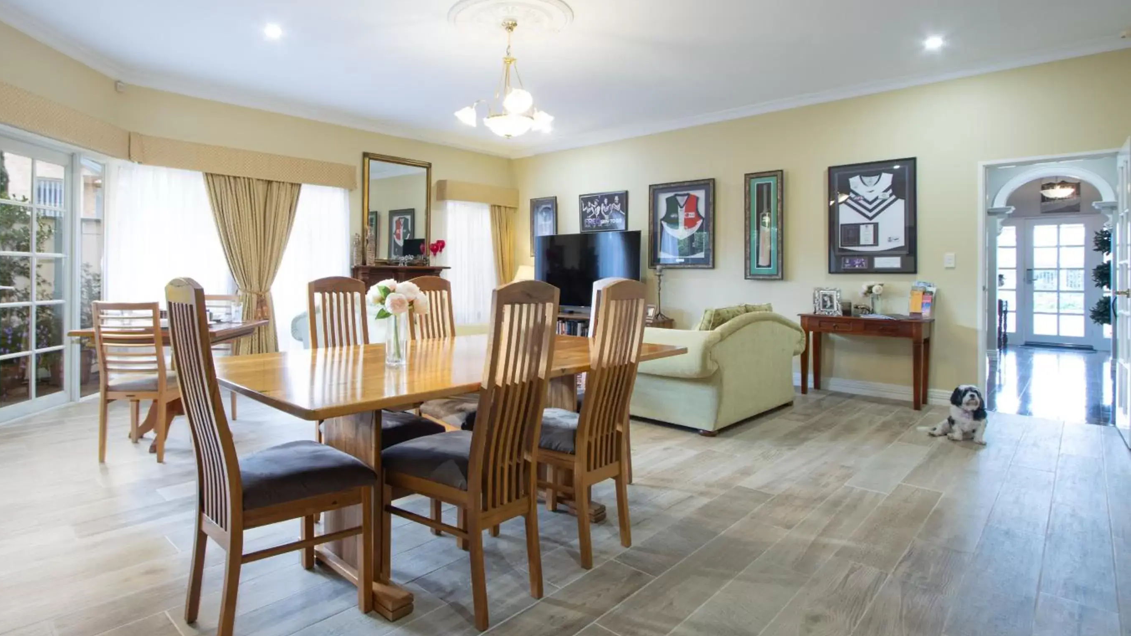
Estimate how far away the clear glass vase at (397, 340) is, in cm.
241.8
